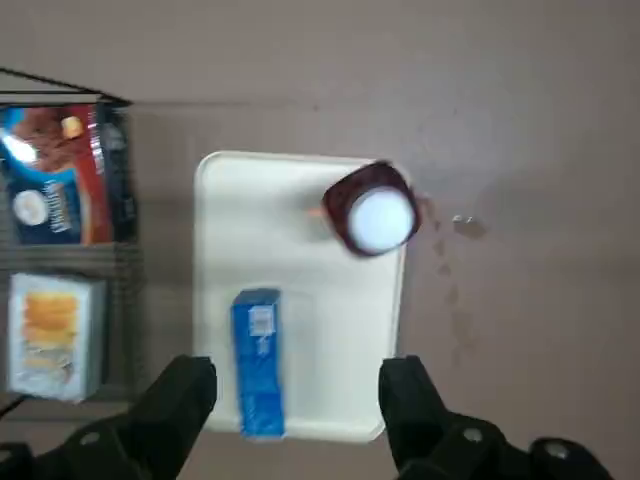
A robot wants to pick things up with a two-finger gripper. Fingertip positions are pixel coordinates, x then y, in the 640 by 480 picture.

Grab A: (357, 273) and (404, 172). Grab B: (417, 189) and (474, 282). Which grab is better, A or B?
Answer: A

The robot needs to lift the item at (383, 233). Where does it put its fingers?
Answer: [[348, 160], [405, 265]]

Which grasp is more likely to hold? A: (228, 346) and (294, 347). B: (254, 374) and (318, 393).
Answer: A

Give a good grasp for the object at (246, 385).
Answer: [[233, 361], [291, 359]]

